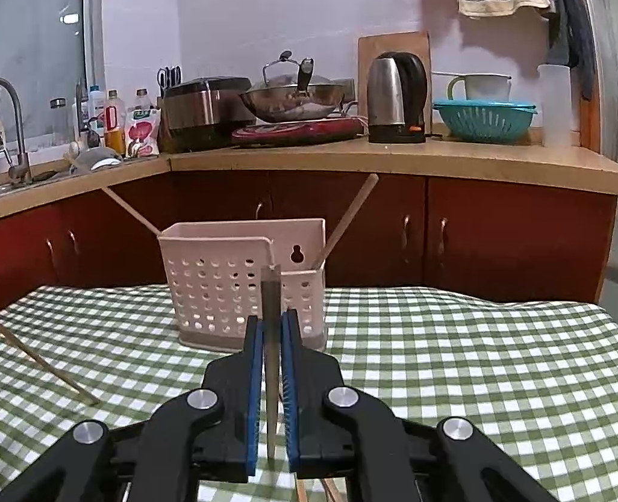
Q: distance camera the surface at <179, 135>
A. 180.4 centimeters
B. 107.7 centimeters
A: B
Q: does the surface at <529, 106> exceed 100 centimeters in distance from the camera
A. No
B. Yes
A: A
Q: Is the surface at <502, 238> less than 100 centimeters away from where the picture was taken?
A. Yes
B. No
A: A
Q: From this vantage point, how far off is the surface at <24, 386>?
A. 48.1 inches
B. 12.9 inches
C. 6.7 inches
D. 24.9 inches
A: B
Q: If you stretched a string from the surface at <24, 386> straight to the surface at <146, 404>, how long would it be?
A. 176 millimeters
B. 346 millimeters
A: A
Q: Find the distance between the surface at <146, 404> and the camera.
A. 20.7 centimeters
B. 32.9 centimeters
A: B
